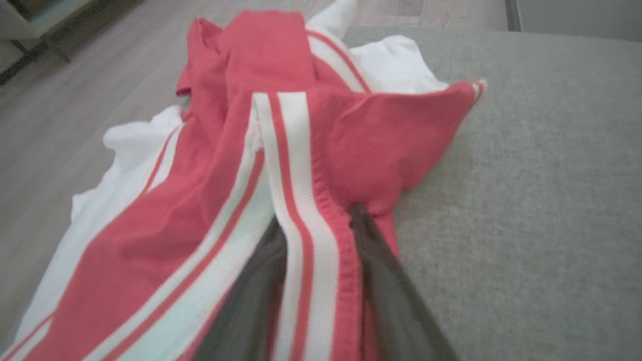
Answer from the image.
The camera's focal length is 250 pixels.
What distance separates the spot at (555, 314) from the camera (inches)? 3.3 inches.
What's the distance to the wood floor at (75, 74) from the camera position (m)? 0.987 meters.
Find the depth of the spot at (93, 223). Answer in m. 0.160 meters.
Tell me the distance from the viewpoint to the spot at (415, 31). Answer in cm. 19.7 centimeters.
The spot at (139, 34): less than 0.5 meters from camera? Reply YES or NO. NO.
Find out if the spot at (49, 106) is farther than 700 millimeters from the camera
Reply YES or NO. YES.
